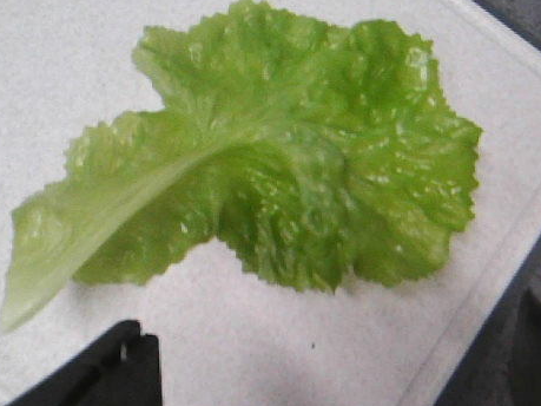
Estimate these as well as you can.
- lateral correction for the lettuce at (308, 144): Left by 0.008 metres
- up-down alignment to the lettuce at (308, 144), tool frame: Up by 0.019 metres
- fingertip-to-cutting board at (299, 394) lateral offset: Left by 0.011 metres
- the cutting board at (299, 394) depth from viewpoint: 0.196 metres
